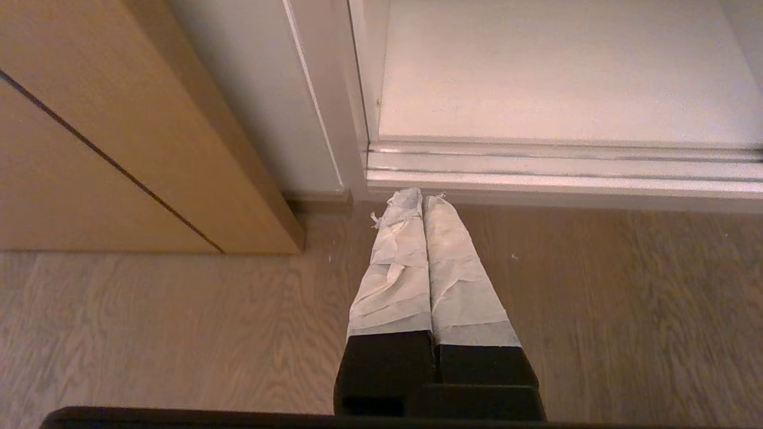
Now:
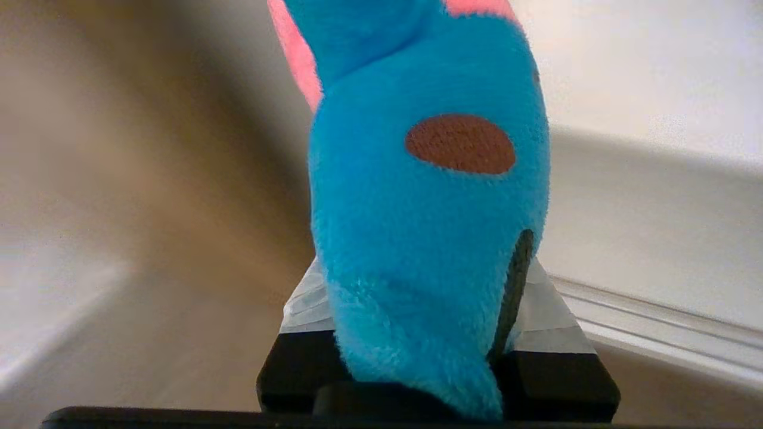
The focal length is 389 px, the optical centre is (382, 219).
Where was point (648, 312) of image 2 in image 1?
[563, 153]
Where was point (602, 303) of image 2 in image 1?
[520, 155]
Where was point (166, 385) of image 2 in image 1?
[41, 384]
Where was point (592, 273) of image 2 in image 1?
[504, 130]
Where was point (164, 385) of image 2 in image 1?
[38, 384]
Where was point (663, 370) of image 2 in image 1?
[589, 210]
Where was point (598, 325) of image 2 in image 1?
[521, 176]
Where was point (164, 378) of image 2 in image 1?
[38, 376]
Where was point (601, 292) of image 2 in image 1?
[517, 145]
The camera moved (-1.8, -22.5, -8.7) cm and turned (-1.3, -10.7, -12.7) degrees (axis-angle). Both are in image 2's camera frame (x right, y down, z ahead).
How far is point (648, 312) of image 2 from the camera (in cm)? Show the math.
Match in image 1: (563, 153)
Lens distortion: small
Without the rotation = (563, 153) rotated by (1.3, 10.7, 12.7) degrees = (674, 191)
Disparity in y = 191 - 312 = -121 px
Pixels from centre = 191 - 219 = -28 px
Depth = (focal length * move down - pixels from centre * move ahead) / disparity = (389 * (-22.5) - (-28) * (-8.7)) / (-121) = (-8752.5 - 243.6) / (-121) = -8996.1 / (-121) = 74.3 cm
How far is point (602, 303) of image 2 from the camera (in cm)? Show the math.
Match in image 1: (520, 155)
Lens distortion: small
Without the rotation = (520, 155) rotated by (1.3, 10.7, 12.7) degrees = (622, 183)
Disparity in y = 183 - 303 = -120 px
Pixels from centre = 183 - 219 = -36 px
Depth = (focal length * move down - pixels from centre * move ahead) / disparity = (389 * (-22.5) - (-36) * (-8.7)) / (-120) = (-8752.5 - 313.2) / (-120) = -9065.7 / (-120) = 75.5 cm
